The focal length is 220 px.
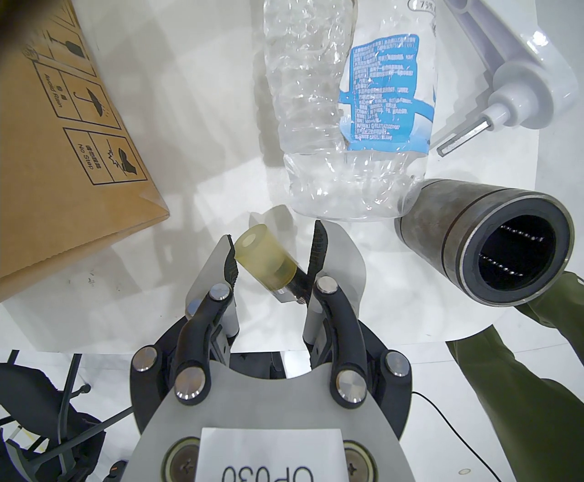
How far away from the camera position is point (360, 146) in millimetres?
93

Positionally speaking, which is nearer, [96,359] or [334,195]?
[334,195]

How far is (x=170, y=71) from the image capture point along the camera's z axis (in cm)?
14.2

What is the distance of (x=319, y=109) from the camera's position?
0.101 meters

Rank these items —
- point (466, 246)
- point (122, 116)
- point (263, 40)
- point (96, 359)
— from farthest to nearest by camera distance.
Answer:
point (96, 359) → point (122, 116) → point (263, 40) → point (466, 246)

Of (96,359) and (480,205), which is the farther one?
(96,359)

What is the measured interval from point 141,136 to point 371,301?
219mm

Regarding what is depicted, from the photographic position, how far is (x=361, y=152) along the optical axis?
0.094 metres

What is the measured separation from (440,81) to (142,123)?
7.92 inches

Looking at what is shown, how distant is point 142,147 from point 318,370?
18.4cm

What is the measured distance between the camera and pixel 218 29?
0.130 metres

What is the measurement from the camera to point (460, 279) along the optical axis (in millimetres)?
91

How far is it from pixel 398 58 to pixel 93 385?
74.82 inches

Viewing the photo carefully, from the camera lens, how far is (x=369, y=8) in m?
0.085

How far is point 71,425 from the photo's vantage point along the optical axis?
2.439ft

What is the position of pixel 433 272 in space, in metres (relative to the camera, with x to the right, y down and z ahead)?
(0.116, 0.028, 0.161)

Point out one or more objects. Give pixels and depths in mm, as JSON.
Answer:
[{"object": "small yellowish translucent plastic cylinder", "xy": [264, 261], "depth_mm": 111}]

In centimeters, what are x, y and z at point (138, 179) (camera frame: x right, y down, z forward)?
(-10.0, -4.0, 15.2)
